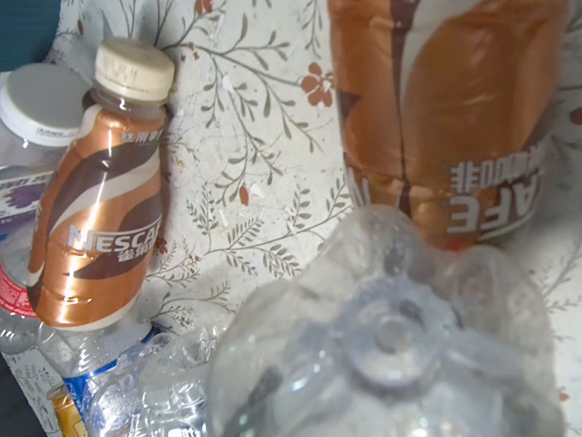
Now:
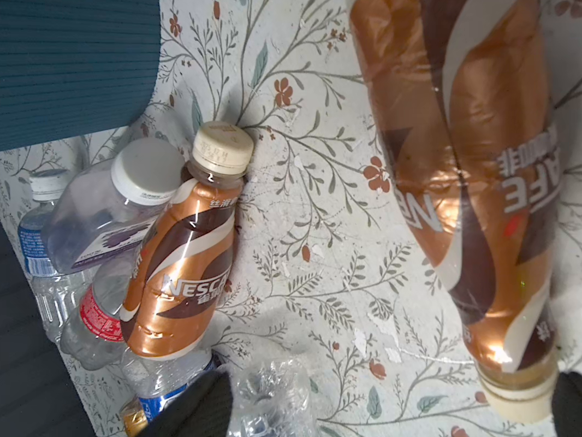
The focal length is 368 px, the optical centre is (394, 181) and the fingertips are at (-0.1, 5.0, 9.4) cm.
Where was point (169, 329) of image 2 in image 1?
[86, 293]
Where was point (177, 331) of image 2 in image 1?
[96, 295]
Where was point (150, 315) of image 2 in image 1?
[59, 276]
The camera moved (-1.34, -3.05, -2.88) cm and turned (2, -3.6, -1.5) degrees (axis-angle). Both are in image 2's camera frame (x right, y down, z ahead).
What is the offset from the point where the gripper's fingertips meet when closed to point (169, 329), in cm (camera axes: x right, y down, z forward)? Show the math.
Match in image 1: (86, 293)
Lens distortion: small
With the camera's turn undone = (86, 293) rotated by (-2, 3.6, 1.5) degrees = (118, 294)
Parallax in x = 118 - 169 = -51 px
Pixels from centre = 118 - 394 = -276 px
Depth = (focal length × move right - pixels from centre × move ahead) / parallax = (368 × (-1.34) - (-276) × (-2.88)) / (-51) = (-493.12 - 794.88) / (-51) = -1288 / (-51) = 25.3 cm
Right of the camera ≈ -15.5 cm
Down from the camera ≈ 9.5 cm
Offset = (right, down, depth) - fingertips = (-15.5, 9.5, 25.3) - (-0.1, 5.0, 9.4) = (-15.4, 4.5, 15.9) cm
If I closed now, would that point be between the fingertips? no
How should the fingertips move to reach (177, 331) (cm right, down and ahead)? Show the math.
Match in image 1: (96, 295)
Lens distortion: small
With the camera's turn undone = (96, 295) rotated by (-2, 3.6, 1.5) degrees = (127, 296)
Parallax in x = 127 - 177 = -50 px
Pixels from centre = 127 - 394 = -267 px
Depth = (focal length × move right - pixels from centre × move ahead) / parallax = (368 × (-1.34) - (-267) × (-2.88)) / (-50) = (-493.12 - 768.96) / (-50) = -1262.08 / (-50) = 25.2 cm
Right of the camera ≈ -14.9 cm
Down from the camera ≈ 9.6 cm
Offset = (right, down, depth) - fingertips = (-14.9, 9.6, 25.2) - (-0.1, 5.0, 9.4) = (-14.8, 4.6, 15.8) cm
If I closed now, would that point be between the fingertips? no
